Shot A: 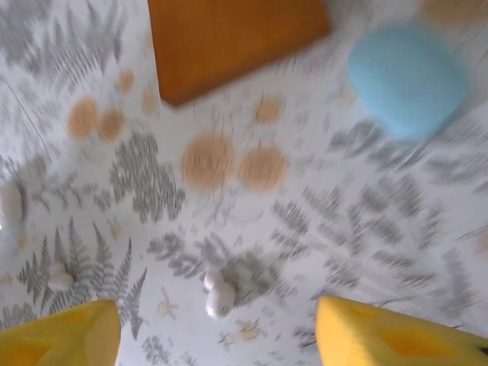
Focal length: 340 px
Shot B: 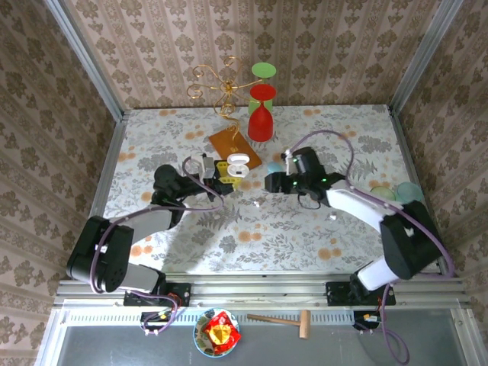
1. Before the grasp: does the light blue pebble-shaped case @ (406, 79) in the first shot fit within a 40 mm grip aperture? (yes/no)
no
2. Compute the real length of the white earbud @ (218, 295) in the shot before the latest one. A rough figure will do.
29 mm
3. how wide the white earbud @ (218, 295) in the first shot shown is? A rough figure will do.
16 mm
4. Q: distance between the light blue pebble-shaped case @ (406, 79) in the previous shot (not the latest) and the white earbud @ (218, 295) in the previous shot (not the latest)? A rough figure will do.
149 mm
